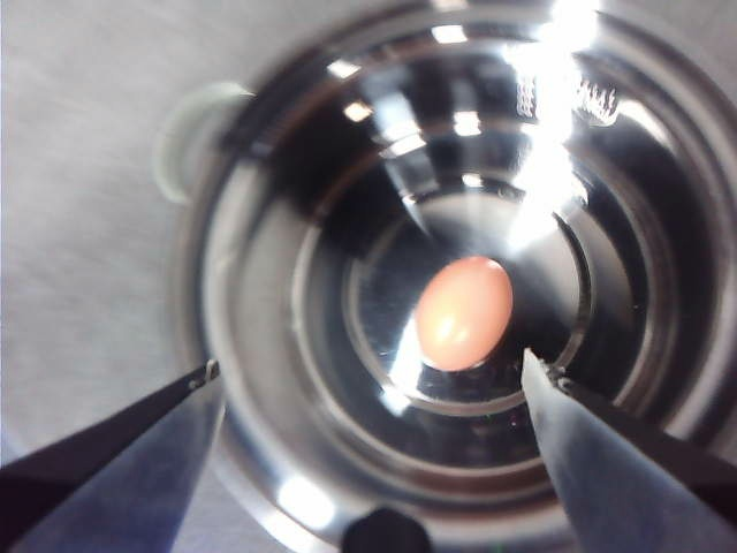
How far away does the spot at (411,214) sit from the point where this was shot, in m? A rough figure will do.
Depth: 0.29 metres.
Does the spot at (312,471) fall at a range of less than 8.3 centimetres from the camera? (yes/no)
No
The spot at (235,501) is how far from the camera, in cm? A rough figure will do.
The depth is 33 centimetres.
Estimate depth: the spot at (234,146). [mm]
It's about 229 millimetres away.
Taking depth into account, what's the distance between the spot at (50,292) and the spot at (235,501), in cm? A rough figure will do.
They're about 22 centimetres apart.
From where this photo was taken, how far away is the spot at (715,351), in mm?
The camera is 172 millimetres from the spot at (715,351).
